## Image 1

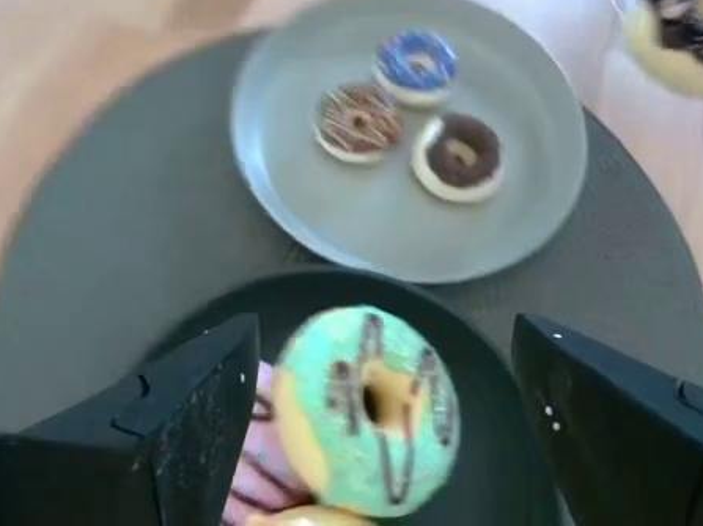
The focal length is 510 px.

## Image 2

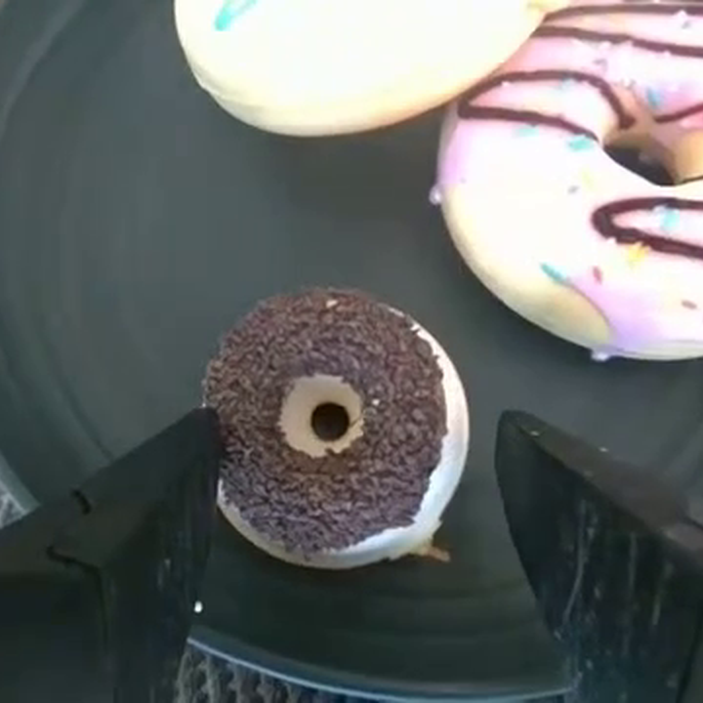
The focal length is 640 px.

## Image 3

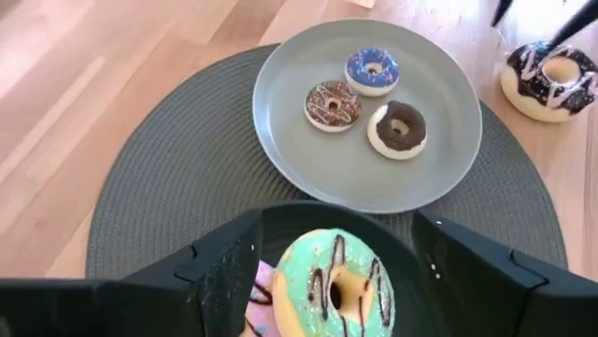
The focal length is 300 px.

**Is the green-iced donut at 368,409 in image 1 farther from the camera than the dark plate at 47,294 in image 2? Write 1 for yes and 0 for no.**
1

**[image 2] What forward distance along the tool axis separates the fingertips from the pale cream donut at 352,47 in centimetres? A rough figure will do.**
3 centimeters.

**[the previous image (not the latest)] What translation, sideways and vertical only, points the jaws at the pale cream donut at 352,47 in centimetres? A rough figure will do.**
0 centimeters to the left / 7 centimeters up.

